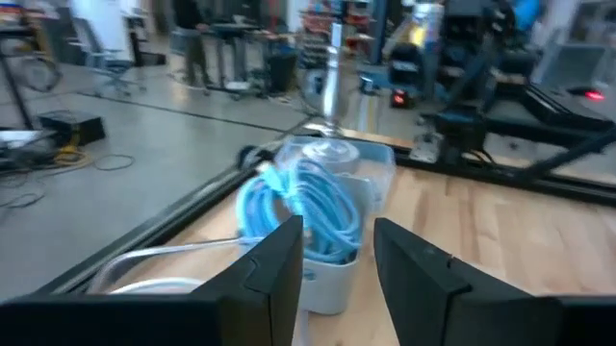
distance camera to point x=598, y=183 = 591 mm.
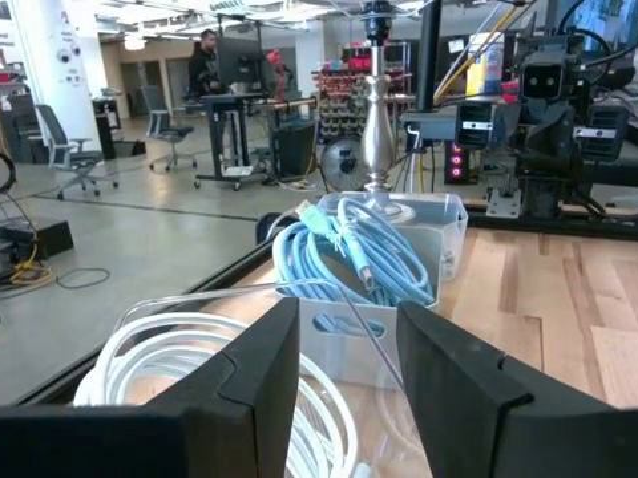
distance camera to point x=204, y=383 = 64 mm.
